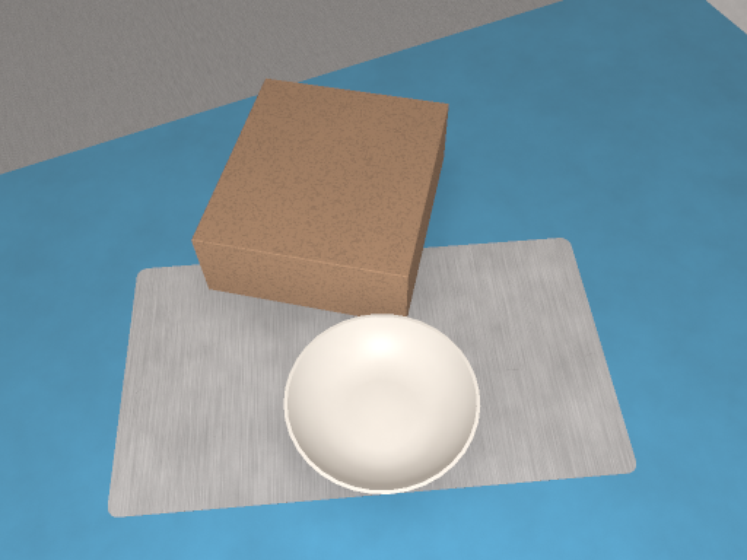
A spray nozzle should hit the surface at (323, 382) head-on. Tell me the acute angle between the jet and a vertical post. ~35°
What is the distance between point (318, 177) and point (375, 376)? ~8 inches
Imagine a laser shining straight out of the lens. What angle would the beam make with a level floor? ~55°
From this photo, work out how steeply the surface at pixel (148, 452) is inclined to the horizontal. ~0°
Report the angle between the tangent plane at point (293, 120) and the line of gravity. ~90°
